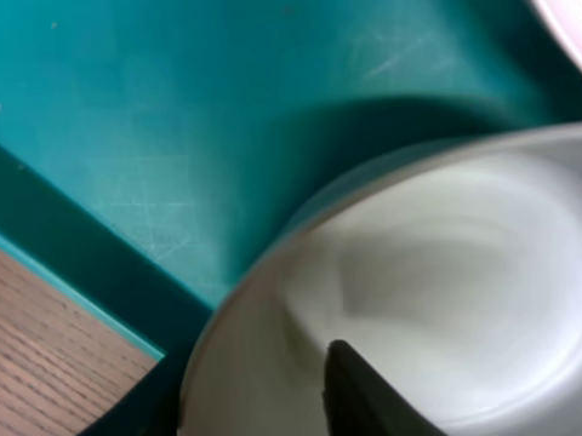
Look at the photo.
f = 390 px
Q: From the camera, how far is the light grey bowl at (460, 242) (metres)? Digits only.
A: 0.096
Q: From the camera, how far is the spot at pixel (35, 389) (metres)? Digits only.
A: 0.132
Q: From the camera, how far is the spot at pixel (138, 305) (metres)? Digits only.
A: 0.104
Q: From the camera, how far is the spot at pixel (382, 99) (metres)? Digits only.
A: 0.094
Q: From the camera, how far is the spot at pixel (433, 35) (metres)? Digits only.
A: 0.088
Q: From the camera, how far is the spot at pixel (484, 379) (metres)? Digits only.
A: 0.112
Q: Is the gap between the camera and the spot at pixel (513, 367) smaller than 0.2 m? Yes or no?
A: yes
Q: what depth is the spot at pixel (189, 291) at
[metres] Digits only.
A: 0.113
